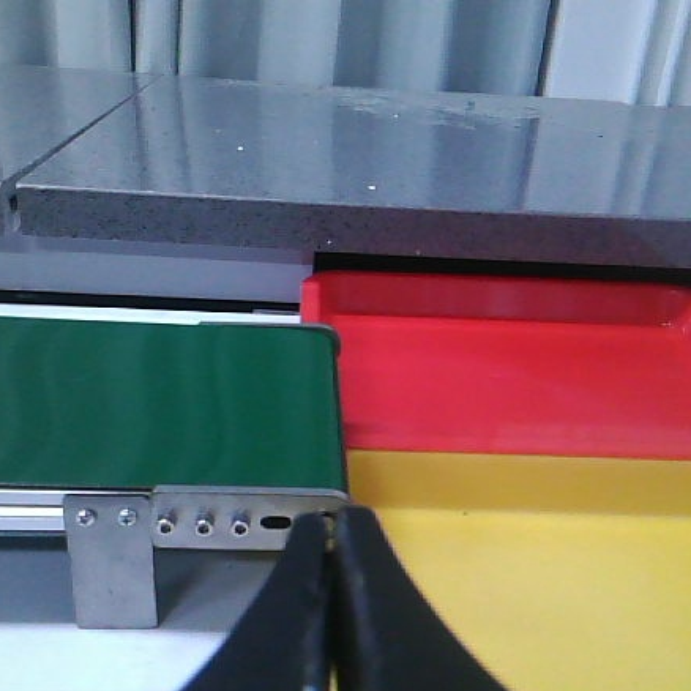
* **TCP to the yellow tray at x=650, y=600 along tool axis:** 0.20 m
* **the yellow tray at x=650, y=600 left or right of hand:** right
